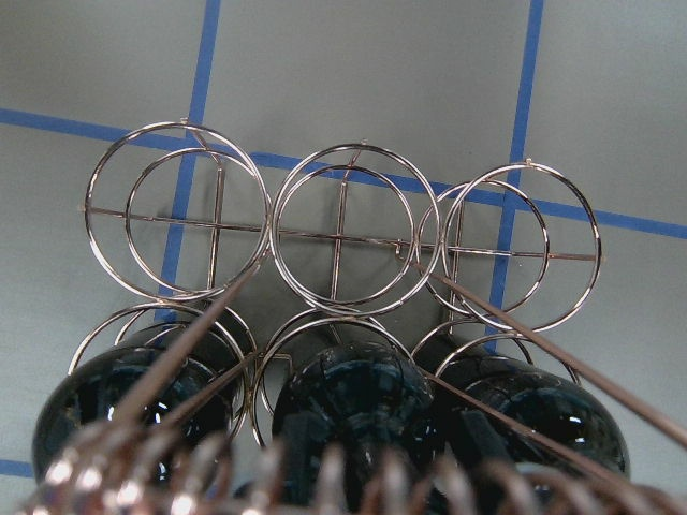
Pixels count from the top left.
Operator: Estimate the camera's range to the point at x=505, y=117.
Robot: The depth is 370 millimetres.
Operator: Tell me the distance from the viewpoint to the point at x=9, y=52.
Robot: Roughly 339 millimetres.
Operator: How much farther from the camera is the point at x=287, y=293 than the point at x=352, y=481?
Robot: About 218 millimetres.
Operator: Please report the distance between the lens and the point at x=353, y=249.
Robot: It's about 360 millimetres away.
